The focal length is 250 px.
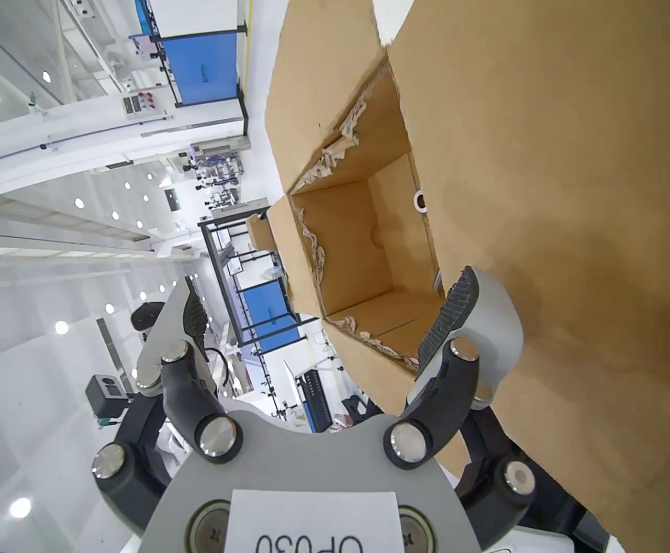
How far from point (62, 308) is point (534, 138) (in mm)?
6097

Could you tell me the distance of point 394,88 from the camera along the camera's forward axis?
0.178 meters

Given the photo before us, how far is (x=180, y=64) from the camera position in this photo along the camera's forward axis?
3.168m

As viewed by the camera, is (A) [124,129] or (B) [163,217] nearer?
(A) [124,129]

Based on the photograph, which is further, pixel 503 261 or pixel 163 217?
pixel 163 217

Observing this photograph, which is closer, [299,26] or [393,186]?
[299,26]

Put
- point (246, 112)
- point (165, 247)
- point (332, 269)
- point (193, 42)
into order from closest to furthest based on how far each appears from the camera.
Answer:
point (332, 269) → point (193, 42) → point (246, 112) → point (165, 247)

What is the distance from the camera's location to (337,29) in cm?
16.5

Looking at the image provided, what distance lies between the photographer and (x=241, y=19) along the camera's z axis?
276.5cm

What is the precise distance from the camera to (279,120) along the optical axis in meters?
0.344

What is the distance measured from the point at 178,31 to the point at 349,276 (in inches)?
154.24

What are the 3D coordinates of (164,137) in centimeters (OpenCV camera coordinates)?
(-237.6, -204.6, 381.0)

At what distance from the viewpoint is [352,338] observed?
346 millimetres

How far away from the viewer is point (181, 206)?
566.9cm

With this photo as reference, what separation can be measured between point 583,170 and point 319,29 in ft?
0.675

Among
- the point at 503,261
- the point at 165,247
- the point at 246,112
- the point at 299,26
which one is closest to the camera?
the point at 503,261

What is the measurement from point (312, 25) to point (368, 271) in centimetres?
36.1

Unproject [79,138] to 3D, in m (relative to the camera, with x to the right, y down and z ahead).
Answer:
(-3.308, -1.832, 3.310)

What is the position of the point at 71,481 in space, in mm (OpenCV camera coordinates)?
(-3448, 2966, 3196)

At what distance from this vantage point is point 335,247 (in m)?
0.462

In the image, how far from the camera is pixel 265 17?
2239 mm

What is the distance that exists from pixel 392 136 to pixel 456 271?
0.634ft

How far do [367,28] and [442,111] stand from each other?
0.240 feet
